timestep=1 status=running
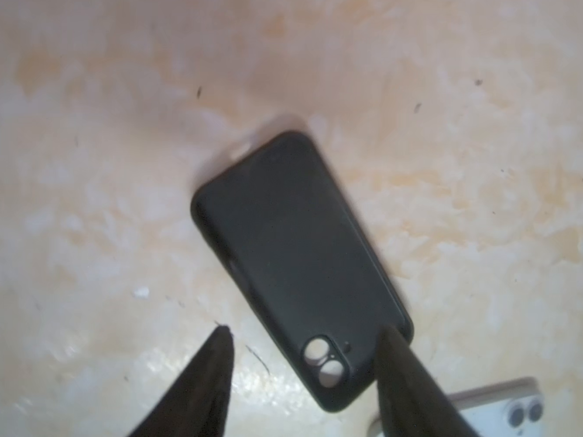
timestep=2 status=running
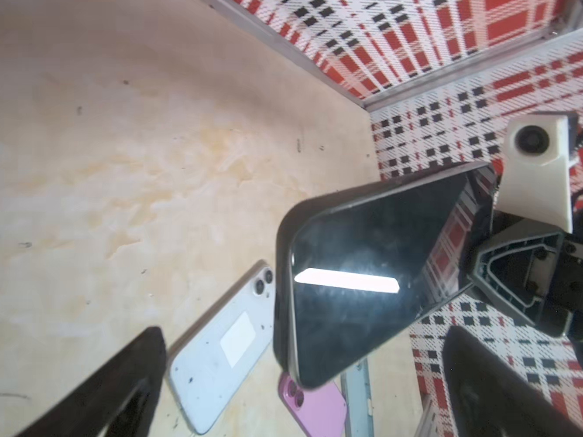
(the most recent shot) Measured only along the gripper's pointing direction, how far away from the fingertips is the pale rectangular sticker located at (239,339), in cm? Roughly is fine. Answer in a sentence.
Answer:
Measured along the approach axis, the fingertips are short of the pale rectangular sticker located at (239,339) by 13 centimetres.
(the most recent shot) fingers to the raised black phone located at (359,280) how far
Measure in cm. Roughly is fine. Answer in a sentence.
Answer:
From the end effector fingertips to the raised black phone located at (359,280) it is 4 centimetres.
